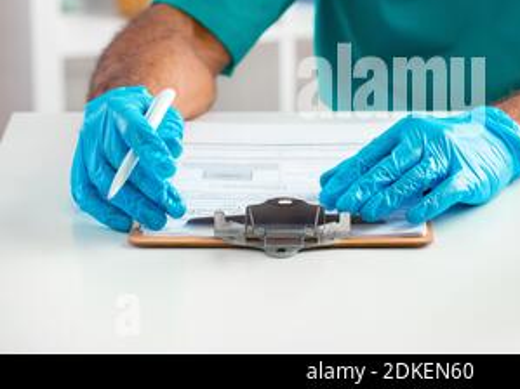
- Could you tell me how far apart the white pen at <131, 155> and the brown wooden clipboard at <218, 243> really are (m)? Round it. Format: JSON
- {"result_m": 0.1}
- Could you estimate how far the brown wooden clipboard at <218, 243> is from the camera (m)? Round it. Format: JSON
- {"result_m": 1.4}
- Camera-to-white pen at <131, 155> range (m)? Round it. Format: JSON
- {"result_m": 1.5}
- Give the 3D distance separating the blue latex glove at <430, 165> and point <28, 235>. Answer in m. Round it. Format: JSON
- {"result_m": 0.3}
